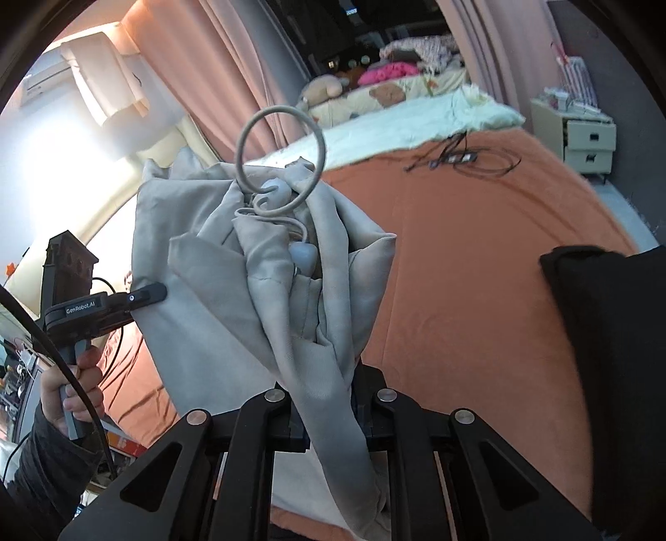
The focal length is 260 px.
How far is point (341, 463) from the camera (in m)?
0.072
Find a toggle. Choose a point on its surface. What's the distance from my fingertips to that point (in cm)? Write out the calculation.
Where the fingertips would meet: at (330, 352), depth ≈ 12.9 cm
Toggle: at (302, 256), depth ≈ 10.4 cm
Ahead = object depth − fingertip depth = 10.4 − 12.9 = -2.5 cm
Right of the fingertips ≈ -1.1 cm
Down from the fingertips ≈ -4.6 cm
Straight-line distance = √(ahead² + right² + down²) = √((-2.5)² + (-1.1)² + (-4.6)²) = 5.3 cm
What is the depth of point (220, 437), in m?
0.064
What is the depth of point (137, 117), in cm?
101.5
